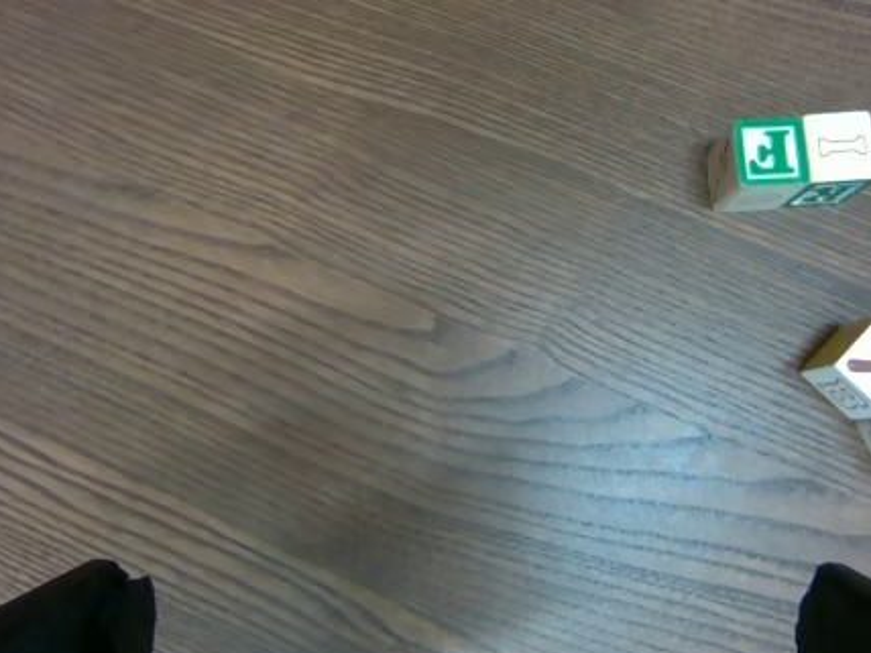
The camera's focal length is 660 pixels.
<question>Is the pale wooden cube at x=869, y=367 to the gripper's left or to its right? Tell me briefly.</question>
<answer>From what I can see, right.</answer>
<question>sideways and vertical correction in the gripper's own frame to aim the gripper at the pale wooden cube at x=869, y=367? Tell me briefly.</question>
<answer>Move 6.7in right and 1.7in down.</answer>
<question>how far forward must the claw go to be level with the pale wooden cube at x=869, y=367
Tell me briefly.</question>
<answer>6.6in.</answer>
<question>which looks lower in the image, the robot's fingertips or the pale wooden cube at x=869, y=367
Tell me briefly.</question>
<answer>In the image, the robot's fingertips appear lower than the pale wooden cube at x=869, y=367.</answer>
